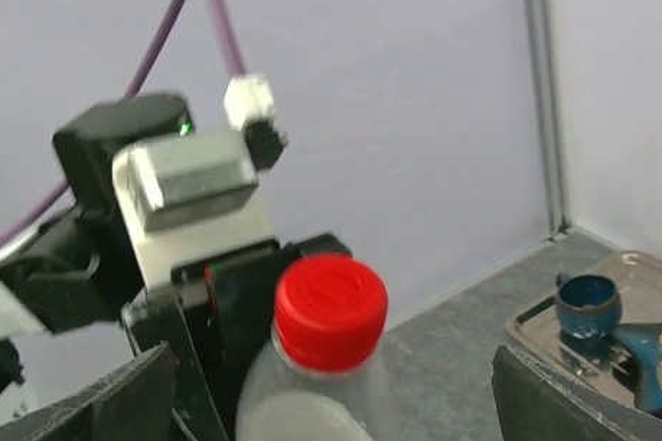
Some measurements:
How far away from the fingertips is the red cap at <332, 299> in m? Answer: Around 0.018 metres
